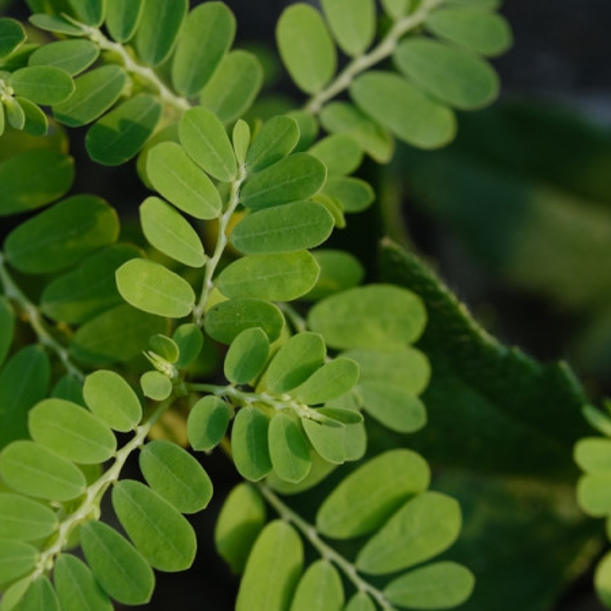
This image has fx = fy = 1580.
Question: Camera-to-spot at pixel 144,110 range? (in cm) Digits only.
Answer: 12.7

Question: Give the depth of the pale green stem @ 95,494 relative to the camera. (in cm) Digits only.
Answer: 11.9

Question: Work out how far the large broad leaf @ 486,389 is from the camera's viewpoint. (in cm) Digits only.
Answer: 14.4

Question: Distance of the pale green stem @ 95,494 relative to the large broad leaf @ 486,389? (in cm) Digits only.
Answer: 4.3

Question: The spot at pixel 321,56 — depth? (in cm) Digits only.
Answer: 14.1

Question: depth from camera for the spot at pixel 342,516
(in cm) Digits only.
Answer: 13.1

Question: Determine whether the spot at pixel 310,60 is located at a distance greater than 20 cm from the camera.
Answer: no

